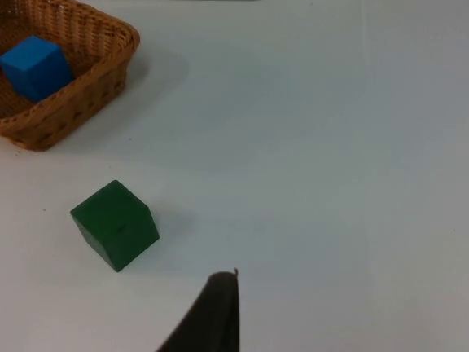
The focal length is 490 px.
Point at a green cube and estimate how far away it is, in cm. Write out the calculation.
Pixel: (115, 222)
Opposite edges: (93, 195), (140, 252)
Size in the image = sqrt((140 - 93)^2 + (252 - 195)^2) = 74 px
True size ≈ 6.6 cm
Distance from the camera = focal length * true size / size in the image = 490 * 6.6 / 74 = 43.7 cm
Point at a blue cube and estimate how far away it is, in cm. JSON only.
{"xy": [37, 70], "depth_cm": 54.1}
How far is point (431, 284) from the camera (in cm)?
42.2
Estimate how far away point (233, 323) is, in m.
0.099
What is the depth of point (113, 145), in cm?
54.3
